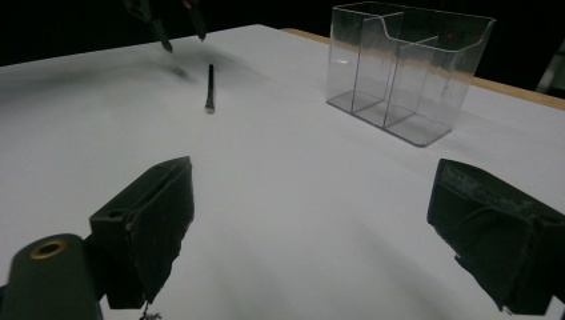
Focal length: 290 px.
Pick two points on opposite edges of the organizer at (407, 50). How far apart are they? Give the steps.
Real size ≈ 13.1 cm
Opposite edges: (329, 64), (467, 83)
Size in the image = √((467 - 329)² + (83 - 64)²) = 139 px
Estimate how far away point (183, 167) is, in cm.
8.2
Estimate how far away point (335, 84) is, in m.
0.32
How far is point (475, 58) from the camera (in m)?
0.24
